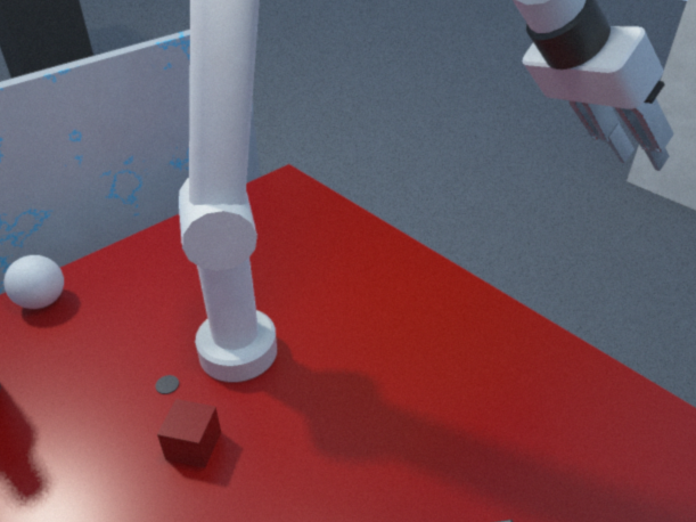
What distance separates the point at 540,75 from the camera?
2.026 ft

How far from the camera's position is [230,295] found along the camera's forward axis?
0.629 metres

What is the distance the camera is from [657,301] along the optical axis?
1820 millimetres

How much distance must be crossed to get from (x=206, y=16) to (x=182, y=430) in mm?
372

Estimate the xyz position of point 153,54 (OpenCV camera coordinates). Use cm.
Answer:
(-28.8, -30.5, 90.7)

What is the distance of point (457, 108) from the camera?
9.166ft

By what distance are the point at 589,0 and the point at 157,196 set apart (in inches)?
29.00

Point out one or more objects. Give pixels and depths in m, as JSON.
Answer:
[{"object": "cube", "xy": [189, 433], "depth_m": 0.587}, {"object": "ball", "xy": [33, 282], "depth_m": 0.738}, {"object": "coin", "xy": [166, 384], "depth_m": 0.684}]

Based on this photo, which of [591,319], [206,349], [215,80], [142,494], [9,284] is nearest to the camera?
[215,80]

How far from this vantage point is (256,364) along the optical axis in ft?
2.230

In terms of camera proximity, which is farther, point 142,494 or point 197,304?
point 197,304

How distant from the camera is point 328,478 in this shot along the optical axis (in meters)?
0.599

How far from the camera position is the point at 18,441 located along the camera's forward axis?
2.066ft

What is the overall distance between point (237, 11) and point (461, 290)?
0.474 metres

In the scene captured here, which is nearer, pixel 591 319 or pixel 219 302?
pixel 219 302

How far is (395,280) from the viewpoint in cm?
82.0

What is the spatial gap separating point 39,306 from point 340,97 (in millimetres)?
2308

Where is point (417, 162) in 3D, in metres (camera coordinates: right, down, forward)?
(0.274, -0.388, 2.431)
